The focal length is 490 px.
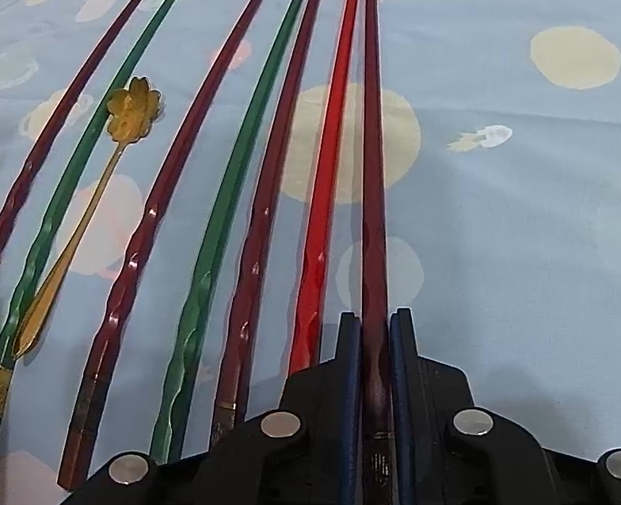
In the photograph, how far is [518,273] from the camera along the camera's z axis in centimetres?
12.6

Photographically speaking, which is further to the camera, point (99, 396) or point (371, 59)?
point (371, 59)

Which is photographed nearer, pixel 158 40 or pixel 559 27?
pixel 559 27

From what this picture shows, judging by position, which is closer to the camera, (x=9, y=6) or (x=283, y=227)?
(x=283, y=227)

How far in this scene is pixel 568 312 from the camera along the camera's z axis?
4.64 inches

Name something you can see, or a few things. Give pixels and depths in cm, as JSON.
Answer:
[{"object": "outermost dark chopstick", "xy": [372, 167], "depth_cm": 15.1}]

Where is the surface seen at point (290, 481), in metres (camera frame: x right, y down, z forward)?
(-0.004, 0.037, 0.074)

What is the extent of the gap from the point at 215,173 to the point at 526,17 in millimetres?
135

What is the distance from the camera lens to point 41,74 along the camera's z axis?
23.3 centimetres

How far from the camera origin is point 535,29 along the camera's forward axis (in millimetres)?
161

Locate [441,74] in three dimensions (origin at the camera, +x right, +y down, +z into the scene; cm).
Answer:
(4.6, -6.3, 16.2)

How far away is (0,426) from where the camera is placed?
14.7cm

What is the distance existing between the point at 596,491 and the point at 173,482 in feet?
0.229

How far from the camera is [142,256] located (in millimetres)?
159

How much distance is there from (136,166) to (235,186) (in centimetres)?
4.9

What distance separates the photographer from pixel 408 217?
14.3 centimetres

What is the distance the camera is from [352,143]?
0.521ft

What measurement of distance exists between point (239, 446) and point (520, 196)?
106 millimetres
